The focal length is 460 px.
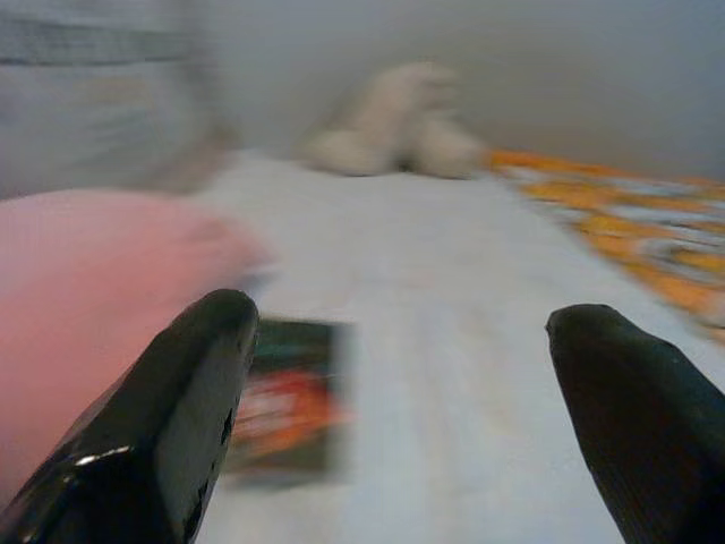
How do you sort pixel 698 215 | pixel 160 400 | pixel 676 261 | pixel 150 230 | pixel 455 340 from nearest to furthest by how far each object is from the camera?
pixel 160 400, pixel 150 230, pixel 455 340, pixel 676 261, pixel 698 215

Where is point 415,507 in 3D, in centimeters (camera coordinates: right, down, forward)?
(3.5, 16.4, 32.6)

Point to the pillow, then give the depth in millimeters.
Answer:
(102, 295), 320 millimeters

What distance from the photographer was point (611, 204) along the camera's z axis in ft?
3.464

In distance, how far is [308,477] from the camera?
0.333 metres

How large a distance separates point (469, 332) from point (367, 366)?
0.473 ft

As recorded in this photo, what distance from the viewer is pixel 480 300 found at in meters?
0.611

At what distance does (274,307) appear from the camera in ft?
1.786

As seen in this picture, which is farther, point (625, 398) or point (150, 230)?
point (150, 230)

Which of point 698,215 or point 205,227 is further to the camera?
point 698,215

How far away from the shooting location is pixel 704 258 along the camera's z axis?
784 mm

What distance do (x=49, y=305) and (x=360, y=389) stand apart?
0.251 m

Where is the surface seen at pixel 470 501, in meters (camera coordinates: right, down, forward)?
(0.076, 0.165, 0.336)

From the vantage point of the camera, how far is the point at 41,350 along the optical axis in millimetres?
271

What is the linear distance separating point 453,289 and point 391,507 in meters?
0.354

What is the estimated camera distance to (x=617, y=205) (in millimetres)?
1049

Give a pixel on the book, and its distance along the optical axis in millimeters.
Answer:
(288, 397), 387 millimeters

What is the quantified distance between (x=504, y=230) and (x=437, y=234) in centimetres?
13.8

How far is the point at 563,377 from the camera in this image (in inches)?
3.82
